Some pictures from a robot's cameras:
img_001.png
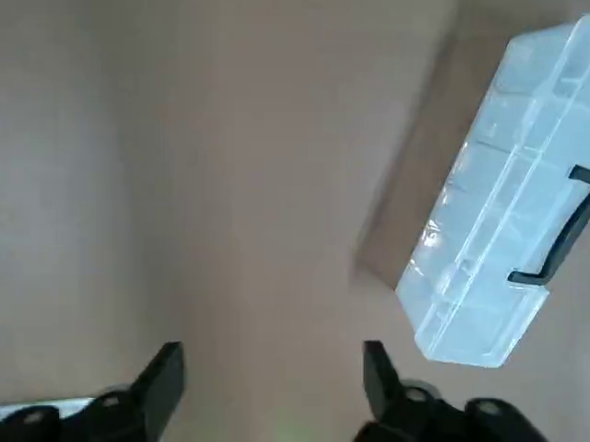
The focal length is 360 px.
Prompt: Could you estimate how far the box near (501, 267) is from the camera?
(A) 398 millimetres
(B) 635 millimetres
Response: (A) 398 millimetres

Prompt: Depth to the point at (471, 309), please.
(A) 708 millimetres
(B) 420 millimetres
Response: (B) 420 millimetres

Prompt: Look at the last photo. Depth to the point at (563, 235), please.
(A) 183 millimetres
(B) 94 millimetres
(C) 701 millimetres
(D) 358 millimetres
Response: (D) 358 millimetres

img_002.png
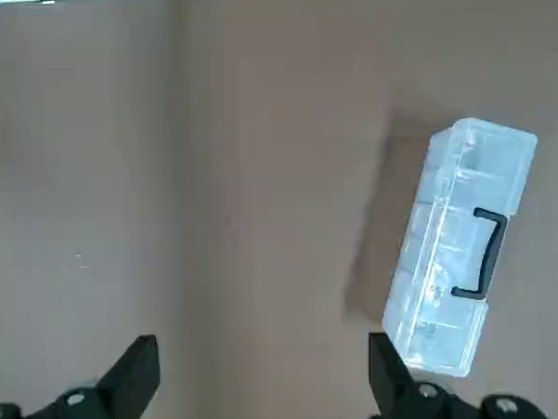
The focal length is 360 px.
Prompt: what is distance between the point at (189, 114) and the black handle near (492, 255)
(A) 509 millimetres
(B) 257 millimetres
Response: (A) 509 millimetres

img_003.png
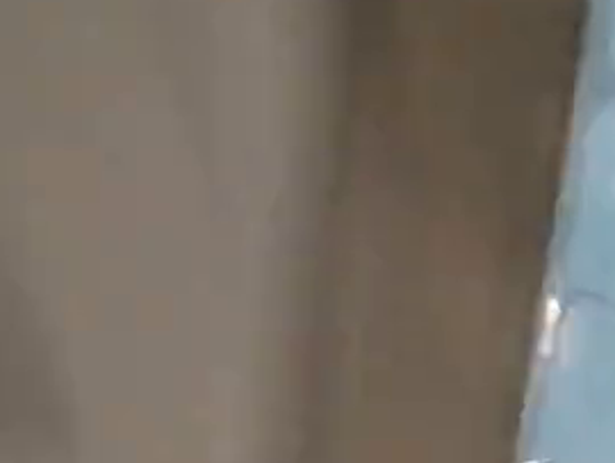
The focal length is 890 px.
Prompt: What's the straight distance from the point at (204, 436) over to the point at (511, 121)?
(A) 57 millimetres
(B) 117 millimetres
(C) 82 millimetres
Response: (B) 117 millimetres

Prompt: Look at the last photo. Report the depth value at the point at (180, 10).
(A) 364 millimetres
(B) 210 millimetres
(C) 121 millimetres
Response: (B) 210 millimetres

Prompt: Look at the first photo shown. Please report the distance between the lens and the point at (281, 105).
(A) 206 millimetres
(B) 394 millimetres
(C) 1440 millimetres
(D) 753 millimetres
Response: (B) 394 millimetres

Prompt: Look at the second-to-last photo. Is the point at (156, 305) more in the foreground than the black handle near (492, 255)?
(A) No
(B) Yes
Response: (A) No

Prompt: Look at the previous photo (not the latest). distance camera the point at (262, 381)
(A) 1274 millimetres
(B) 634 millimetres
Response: (B) 634 millimetres

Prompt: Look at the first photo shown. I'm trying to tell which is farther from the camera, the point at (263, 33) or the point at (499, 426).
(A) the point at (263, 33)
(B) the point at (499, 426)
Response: (A) the point at (263, 33)

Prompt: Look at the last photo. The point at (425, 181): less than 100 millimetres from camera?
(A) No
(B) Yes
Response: (A) No

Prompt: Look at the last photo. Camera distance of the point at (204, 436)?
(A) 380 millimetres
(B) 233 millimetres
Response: (B) 233 millimetres

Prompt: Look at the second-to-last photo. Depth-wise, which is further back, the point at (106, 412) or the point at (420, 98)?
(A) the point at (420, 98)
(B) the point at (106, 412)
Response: (A) the point at (420, 98)

